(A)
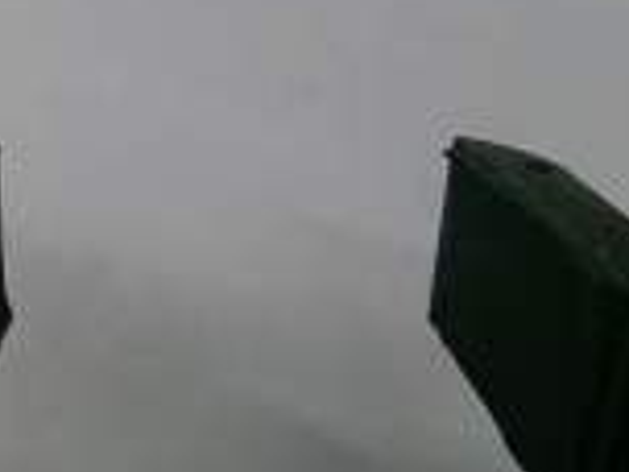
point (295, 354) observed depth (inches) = 5
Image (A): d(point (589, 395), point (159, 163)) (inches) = 4
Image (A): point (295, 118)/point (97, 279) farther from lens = point (295, 118)
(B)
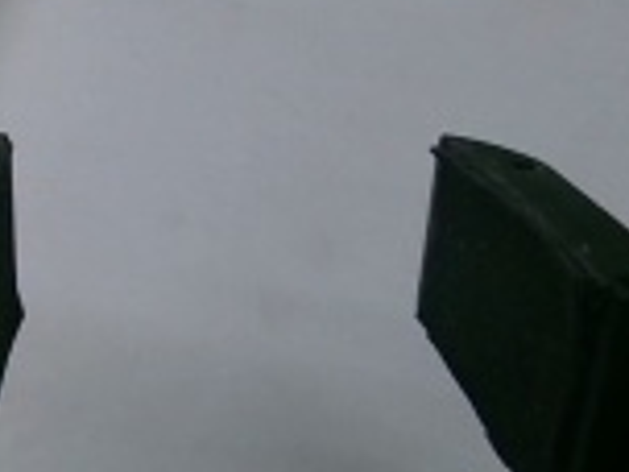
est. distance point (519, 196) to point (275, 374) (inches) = 4
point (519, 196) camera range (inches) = 4
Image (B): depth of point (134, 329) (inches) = 7
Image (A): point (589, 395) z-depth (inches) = 3
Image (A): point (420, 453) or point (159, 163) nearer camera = point (420, 453)
